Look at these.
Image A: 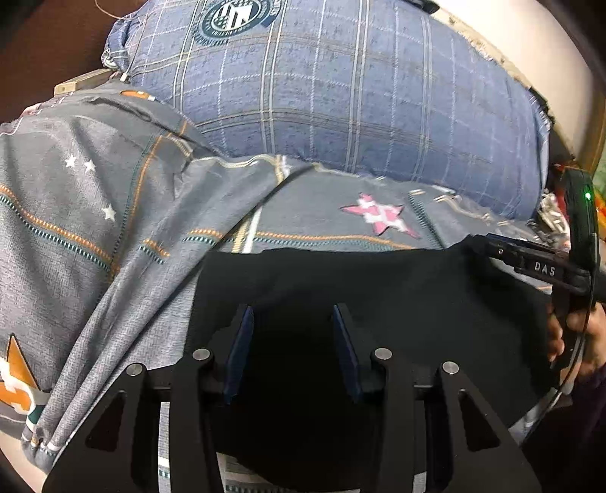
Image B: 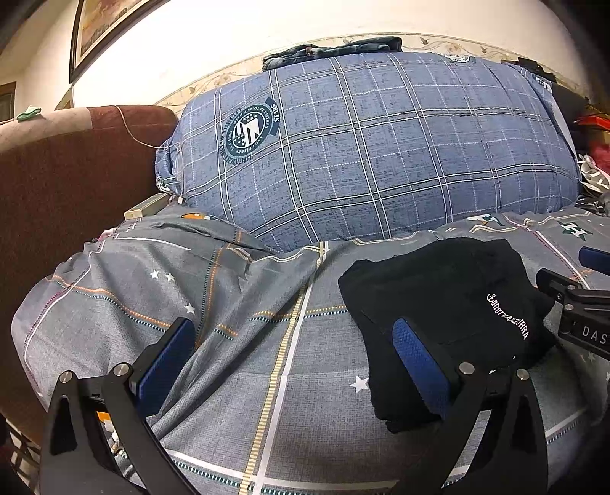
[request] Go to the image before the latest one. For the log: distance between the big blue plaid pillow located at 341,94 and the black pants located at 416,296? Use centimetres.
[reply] roughly 34.8cm
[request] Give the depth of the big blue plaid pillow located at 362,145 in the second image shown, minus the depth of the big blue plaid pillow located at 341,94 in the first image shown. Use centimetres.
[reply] 9.6cm
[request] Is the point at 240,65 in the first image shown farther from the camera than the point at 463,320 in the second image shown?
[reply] yes
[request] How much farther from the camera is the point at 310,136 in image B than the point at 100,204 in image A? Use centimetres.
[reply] 28.9cm
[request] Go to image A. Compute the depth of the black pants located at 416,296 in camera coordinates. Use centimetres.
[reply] roughly 15.8cm
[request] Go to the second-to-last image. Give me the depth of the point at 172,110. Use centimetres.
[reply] roughly 29.3cm
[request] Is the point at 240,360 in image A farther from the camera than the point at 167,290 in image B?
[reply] no
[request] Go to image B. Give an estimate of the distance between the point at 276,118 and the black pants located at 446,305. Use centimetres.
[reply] roughly 47.7cm
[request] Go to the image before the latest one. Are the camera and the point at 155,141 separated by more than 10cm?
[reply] yes
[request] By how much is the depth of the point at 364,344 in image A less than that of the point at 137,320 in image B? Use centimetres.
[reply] 15.2cm
